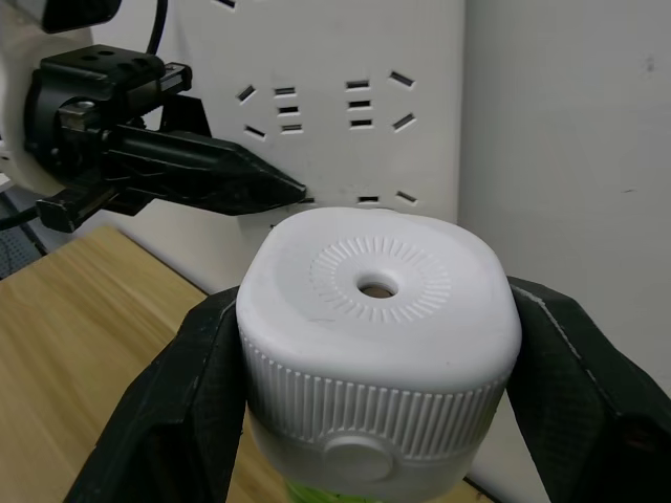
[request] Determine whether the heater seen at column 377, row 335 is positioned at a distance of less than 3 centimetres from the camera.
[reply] No.
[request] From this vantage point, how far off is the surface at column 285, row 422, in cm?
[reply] 8
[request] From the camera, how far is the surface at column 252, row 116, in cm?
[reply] 14
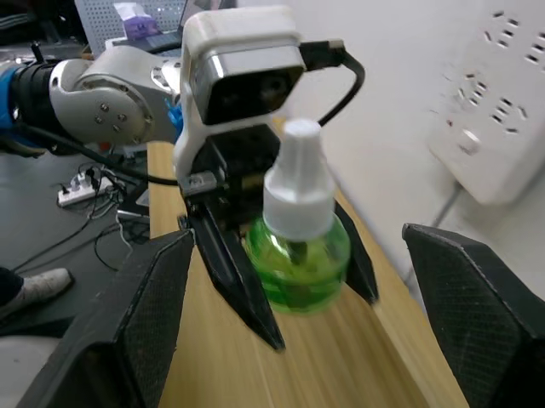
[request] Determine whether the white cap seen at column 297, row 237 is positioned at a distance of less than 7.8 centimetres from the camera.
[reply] No.
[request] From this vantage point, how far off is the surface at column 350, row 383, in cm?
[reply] 31
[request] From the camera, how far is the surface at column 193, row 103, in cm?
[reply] 16
